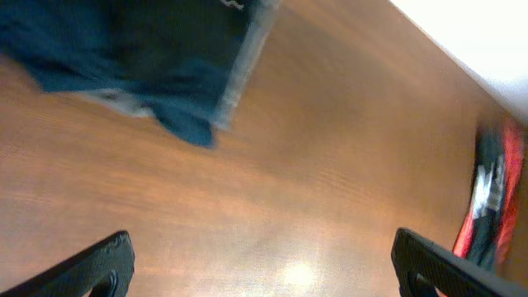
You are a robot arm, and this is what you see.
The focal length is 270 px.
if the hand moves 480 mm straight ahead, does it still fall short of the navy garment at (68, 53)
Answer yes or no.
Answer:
no
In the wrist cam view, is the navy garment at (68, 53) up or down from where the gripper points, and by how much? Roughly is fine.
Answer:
up 43 mm
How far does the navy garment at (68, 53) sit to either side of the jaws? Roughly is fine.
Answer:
left 185 mm
